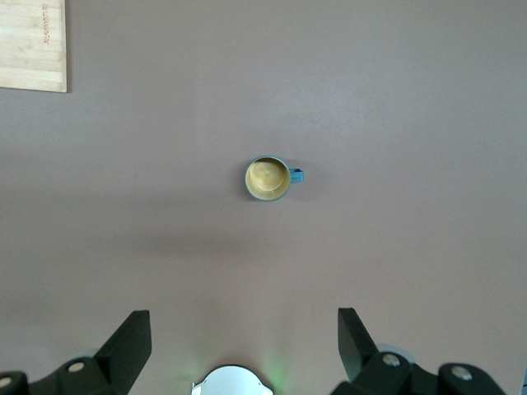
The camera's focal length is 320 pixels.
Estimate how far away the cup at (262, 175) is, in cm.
64.7
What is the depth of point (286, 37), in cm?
60.6
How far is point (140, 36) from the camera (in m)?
0.611
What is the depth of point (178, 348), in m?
0.725
